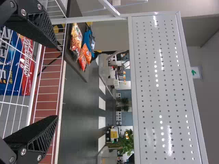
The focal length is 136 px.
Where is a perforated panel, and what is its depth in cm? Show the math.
Location: (161, 85)
Edges: (131, 92), (193, 87)
Span in the image = sqrt((193 - 131)^2 + (92 - 87)^2) = 62 px
True span: about 19.1 cm
Depth = focal length * true span / span in the image = 136 * 19.1 / 62 = 41.9 cm
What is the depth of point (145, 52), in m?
0.461
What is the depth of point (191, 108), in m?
0.397
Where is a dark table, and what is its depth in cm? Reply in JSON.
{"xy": [73, 65], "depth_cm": 133.1}
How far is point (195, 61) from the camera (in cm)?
239.1
